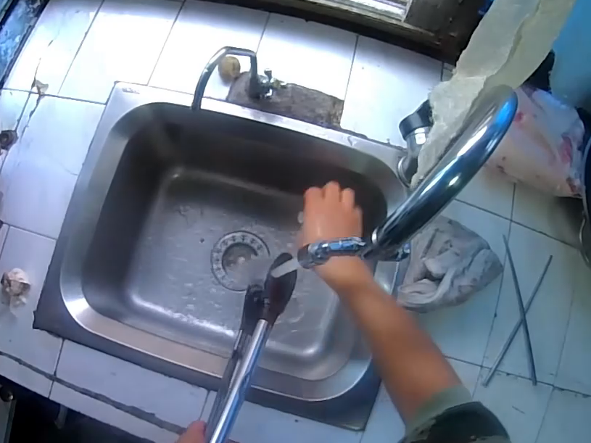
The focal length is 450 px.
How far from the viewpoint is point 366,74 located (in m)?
0.688

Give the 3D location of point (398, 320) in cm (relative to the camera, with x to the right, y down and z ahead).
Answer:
(10.5, 9.6, 43.4)

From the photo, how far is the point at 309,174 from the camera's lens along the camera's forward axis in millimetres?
816

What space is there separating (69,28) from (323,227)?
0.575 m

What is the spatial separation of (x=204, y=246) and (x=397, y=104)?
43.4 centimetres

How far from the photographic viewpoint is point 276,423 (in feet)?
1.898

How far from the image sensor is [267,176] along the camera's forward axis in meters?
0.821

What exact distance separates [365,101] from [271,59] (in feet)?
0.526

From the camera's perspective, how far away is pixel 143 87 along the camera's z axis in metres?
0.656

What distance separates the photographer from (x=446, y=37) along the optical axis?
2.068ft

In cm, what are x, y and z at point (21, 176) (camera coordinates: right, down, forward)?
(-43.2, -8.3, 61.7)

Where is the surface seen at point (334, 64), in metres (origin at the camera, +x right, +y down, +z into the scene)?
(0.069, -0.251, 0.688)

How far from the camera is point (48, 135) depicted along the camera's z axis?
634 mm

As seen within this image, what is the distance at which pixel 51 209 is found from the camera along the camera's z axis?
60.7 centimetres

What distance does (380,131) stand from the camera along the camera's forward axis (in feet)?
2.189
